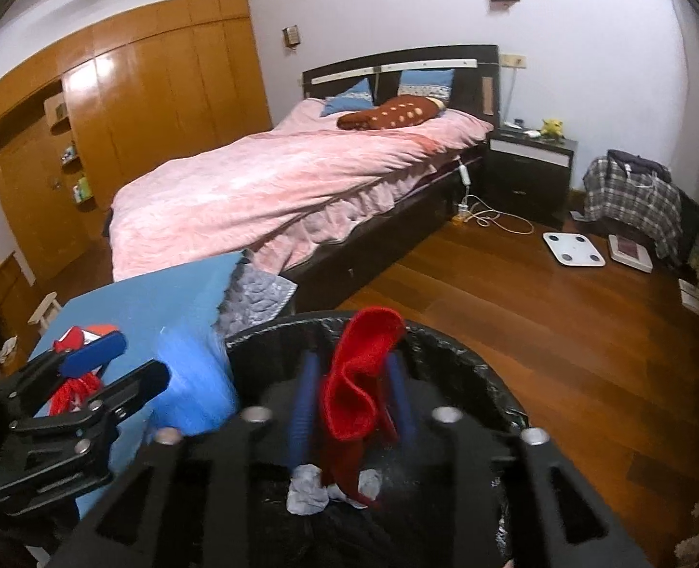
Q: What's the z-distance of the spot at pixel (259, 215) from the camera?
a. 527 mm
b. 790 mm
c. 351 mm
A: b.
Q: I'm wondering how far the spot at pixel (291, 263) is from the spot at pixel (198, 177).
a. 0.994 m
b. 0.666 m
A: b.
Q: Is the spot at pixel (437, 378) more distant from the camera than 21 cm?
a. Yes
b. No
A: a.
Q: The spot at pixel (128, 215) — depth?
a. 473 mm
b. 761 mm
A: b.
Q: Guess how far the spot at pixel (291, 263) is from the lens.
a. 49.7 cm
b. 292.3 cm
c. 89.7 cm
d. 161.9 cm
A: c.
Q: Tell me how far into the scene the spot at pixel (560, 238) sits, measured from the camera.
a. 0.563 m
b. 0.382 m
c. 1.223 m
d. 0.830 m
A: c.
